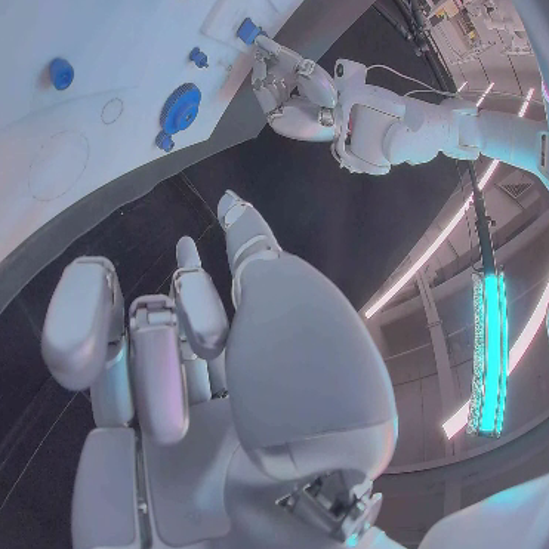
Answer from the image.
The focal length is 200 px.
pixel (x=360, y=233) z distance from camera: 110.2 cm
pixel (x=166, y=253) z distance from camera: 79.8 cm
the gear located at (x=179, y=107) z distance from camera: 18.7 cm
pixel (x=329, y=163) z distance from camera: 92.0 cm
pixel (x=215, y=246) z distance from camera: 104.8 cm
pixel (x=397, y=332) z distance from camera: 242.5 cm
